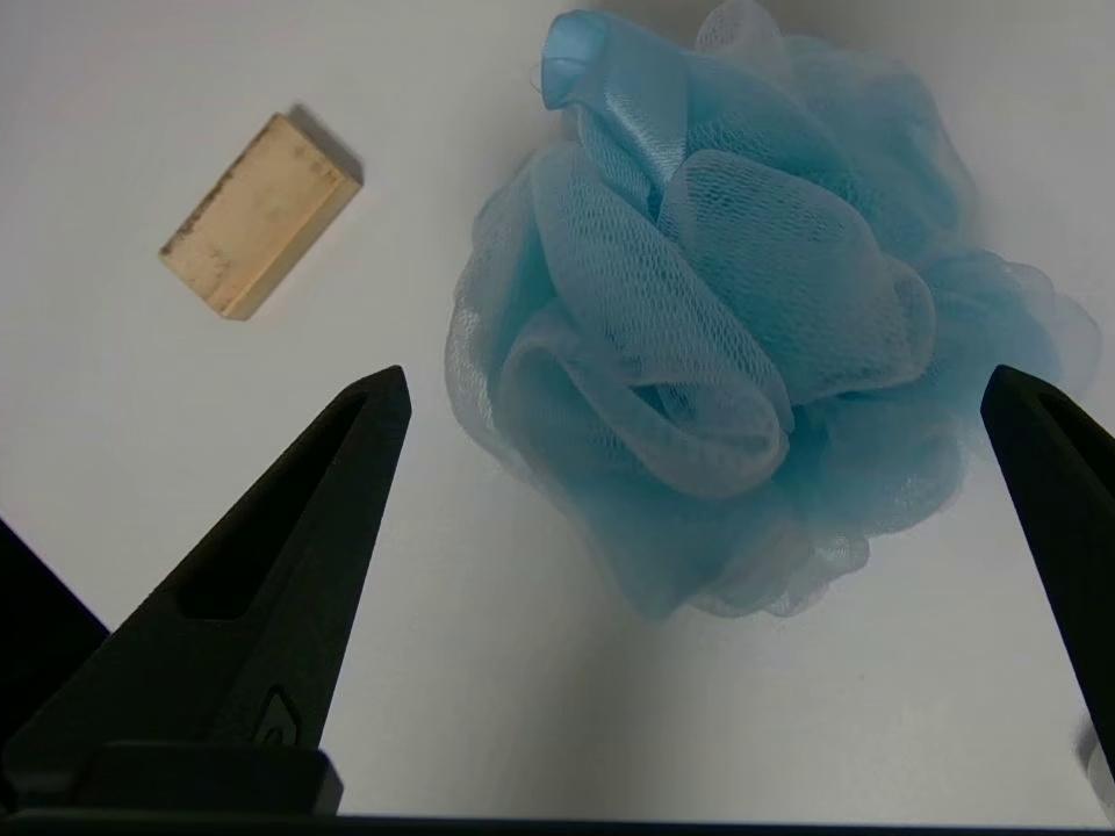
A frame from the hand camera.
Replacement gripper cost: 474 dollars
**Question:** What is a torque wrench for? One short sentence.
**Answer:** It tightens a bolt or nut to a set torque.

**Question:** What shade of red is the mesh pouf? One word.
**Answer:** Blue

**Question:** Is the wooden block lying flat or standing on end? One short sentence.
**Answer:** The wooden block is lying flat.

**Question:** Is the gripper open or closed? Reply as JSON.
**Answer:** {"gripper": "open"}

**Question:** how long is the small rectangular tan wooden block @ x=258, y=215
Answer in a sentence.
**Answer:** From one end to the other, the small rectangular tan wooden block @ x=258, y=215 is roughly 2.7 inches.

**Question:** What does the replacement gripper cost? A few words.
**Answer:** 474 dollars

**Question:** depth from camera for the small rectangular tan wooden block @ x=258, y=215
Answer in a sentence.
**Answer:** Looking through the camera, the small rectangular tan wooden block @ x=258, y=215 is about 9.3 inches away.

